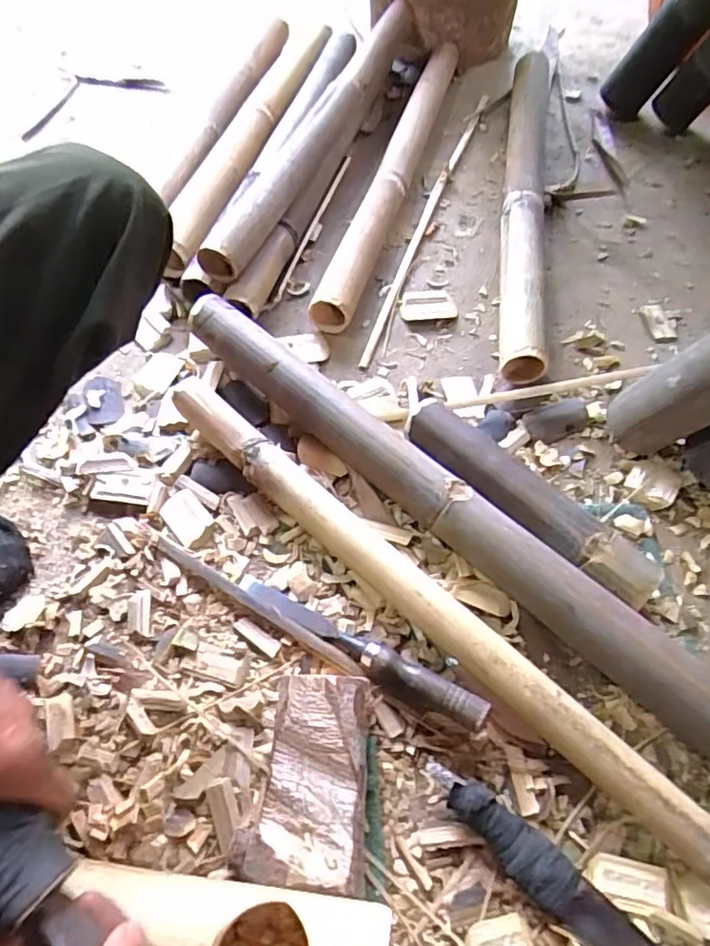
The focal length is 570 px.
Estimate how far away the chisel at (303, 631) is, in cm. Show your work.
Edges: (156, 547), (486, 723)
Real size ~ 32.6 cm
Size in the image = sqrt((486 - 156)**2 + (723 - 547)**2) = 374 px
Distance = focal length * real size / size in the image = 570 * 32.6 / 374 = 49.7 cm
